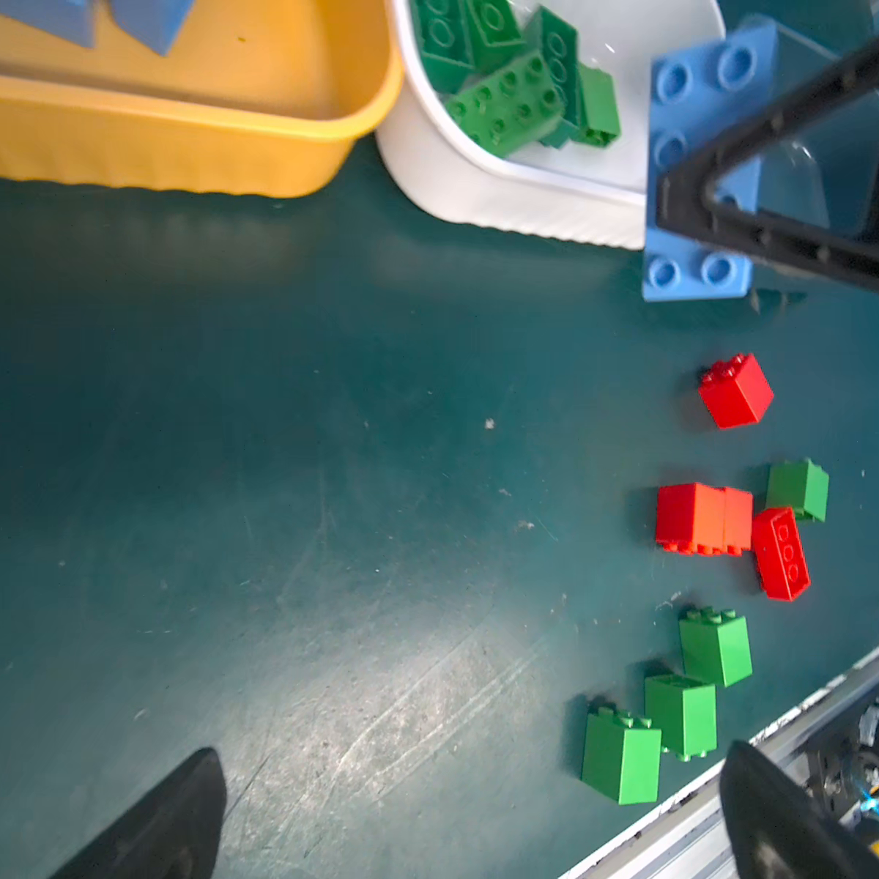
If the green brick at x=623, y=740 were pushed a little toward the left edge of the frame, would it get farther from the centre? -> no
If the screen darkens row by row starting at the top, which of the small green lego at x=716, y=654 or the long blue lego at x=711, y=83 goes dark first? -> the long blue lego
